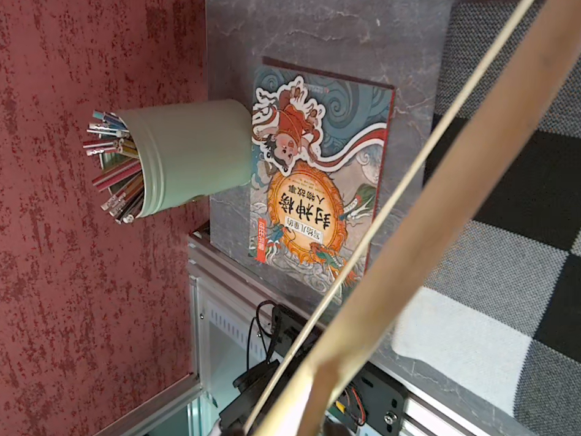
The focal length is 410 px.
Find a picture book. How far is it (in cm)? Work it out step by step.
Pixel: (320, 116)
Edges: (294, 276), (326, 74)
Span in the image = √((326 - 294)² + (276 - 74)²) = 205 px
Actual span ≈ 22.6 cm
Depth = focal length · actual span / span in the image = 410 · 22.6 / 205 = 45.2 cm
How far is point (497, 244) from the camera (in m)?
0.332
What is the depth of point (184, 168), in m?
0.442
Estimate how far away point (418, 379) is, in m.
0.428
